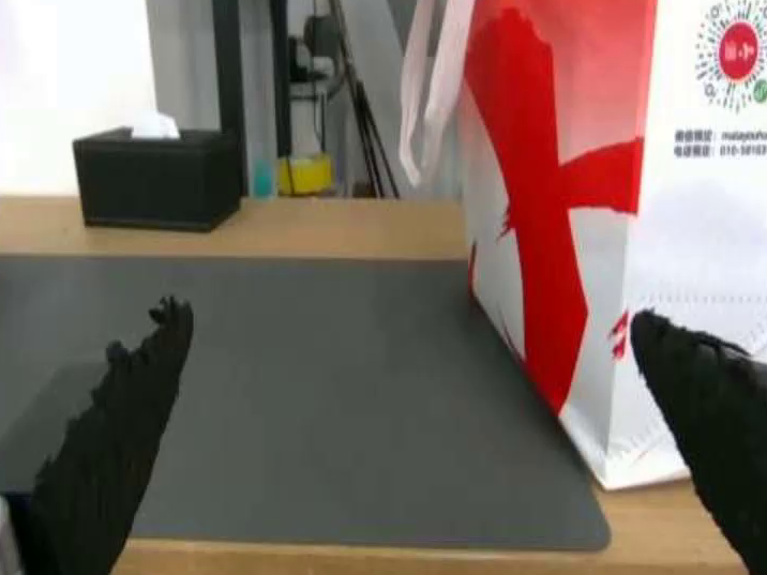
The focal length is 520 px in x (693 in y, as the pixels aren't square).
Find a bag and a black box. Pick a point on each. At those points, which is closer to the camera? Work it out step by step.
Bag: pixel (663, 95), depth ~ 27.0 cm
Black box: pixel (181, 184), depth ~ 72.3 cm
Compare the depths: 27.0 < 72.3
Closer: bag
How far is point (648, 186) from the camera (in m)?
0.280
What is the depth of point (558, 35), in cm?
29.6
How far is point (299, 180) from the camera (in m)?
1.090
